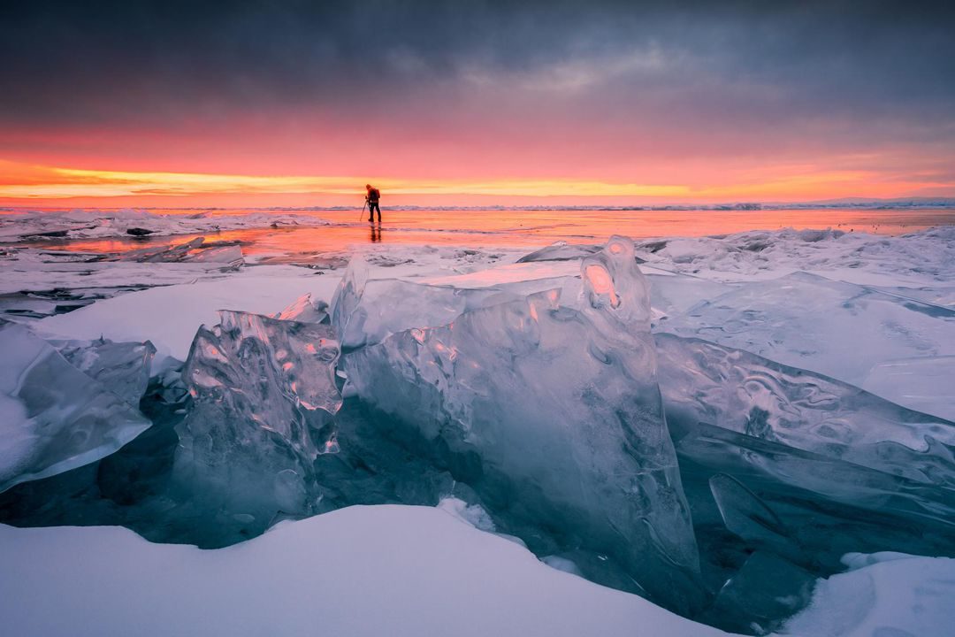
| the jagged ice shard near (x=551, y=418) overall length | 0.93 meters |
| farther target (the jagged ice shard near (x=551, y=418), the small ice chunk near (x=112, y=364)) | the small ice chunk |
